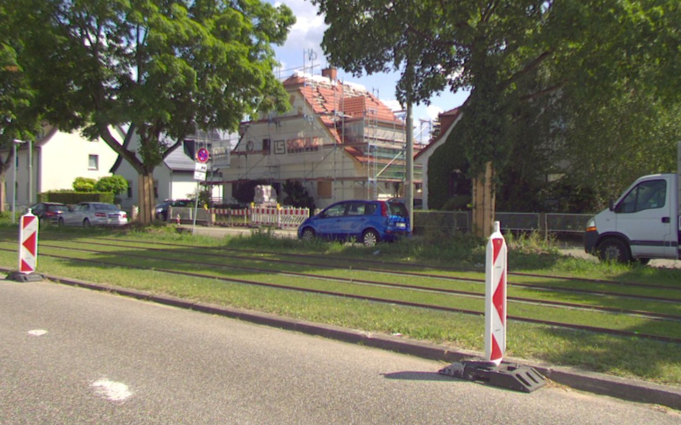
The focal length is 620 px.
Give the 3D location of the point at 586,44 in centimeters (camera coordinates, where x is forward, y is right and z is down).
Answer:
(1598, 644, -427)

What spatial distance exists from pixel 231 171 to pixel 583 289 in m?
36.4

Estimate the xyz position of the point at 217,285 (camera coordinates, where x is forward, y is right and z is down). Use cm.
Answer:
(1101, -218, 126)

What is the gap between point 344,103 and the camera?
1659 inches

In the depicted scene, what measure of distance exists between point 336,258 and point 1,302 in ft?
28.6

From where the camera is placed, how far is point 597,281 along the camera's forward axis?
11.6 m

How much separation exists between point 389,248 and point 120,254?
7.69 metres

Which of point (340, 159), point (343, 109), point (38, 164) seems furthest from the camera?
point (38, 164)

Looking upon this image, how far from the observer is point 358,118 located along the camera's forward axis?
38.8 metres

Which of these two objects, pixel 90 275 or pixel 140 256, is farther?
pixel 140 256

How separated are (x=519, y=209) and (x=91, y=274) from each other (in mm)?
17271

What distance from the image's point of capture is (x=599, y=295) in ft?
32.5

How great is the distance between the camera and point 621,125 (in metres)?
22.4

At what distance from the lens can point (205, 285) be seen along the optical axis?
10.7m

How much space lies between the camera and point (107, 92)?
28.4 m

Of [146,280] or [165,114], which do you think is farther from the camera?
[165,114]

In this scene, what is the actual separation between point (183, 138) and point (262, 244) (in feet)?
35.9

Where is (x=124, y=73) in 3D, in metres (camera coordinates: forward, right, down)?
(32.37, -11.46, -7.19)

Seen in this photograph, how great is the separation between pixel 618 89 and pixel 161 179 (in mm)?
42132

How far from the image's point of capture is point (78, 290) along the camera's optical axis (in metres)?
10.4

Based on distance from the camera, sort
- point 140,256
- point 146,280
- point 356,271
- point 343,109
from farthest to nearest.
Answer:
point 343,109, point 140,256, point 356,271, point 146,280

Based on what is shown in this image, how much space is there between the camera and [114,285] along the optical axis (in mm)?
10418

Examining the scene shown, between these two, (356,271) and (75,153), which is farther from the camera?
(75,153)
